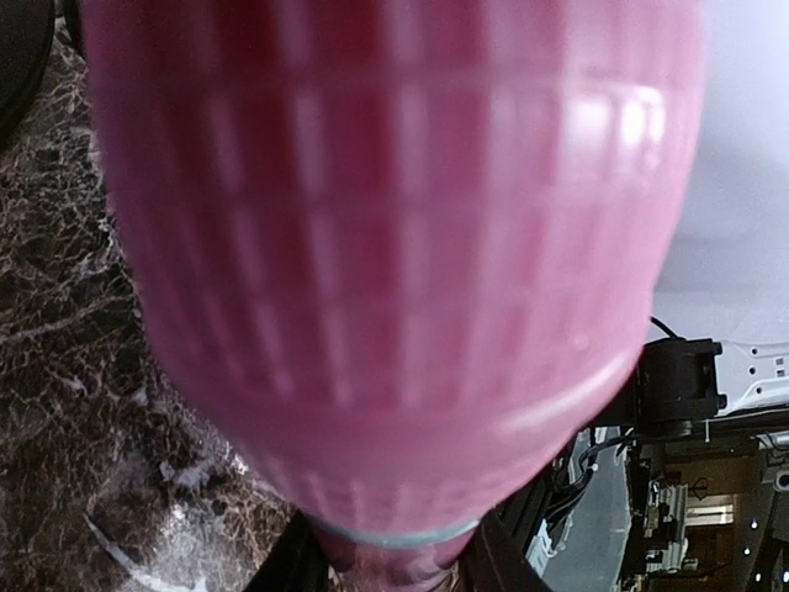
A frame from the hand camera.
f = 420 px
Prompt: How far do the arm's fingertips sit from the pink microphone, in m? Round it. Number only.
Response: 0.09

